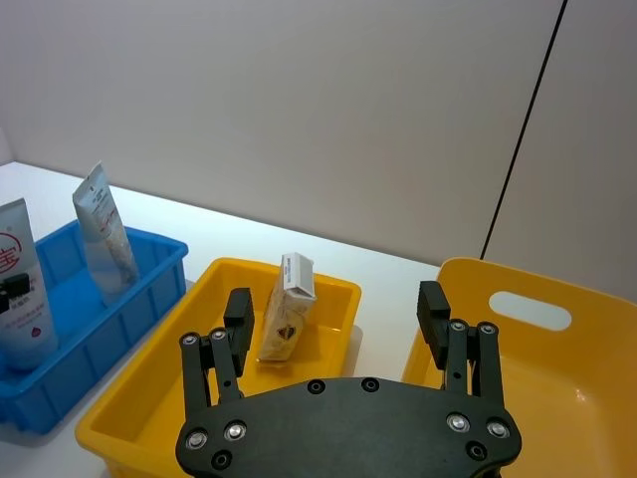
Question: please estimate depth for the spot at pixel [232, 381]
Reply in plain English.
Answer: Around 0.139 metres.

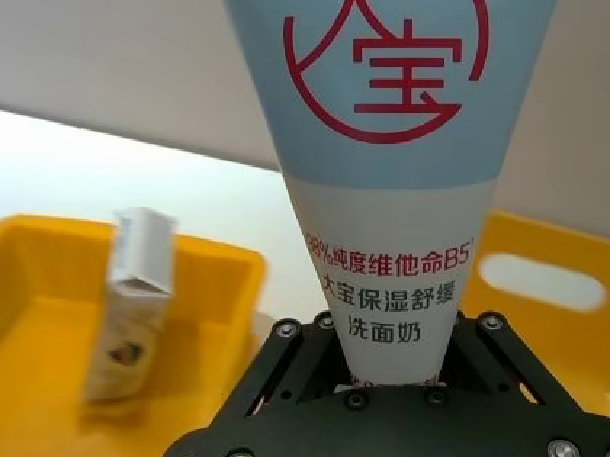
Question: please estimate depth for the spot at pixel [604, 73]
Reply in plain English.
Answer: Around 0.410 metres.

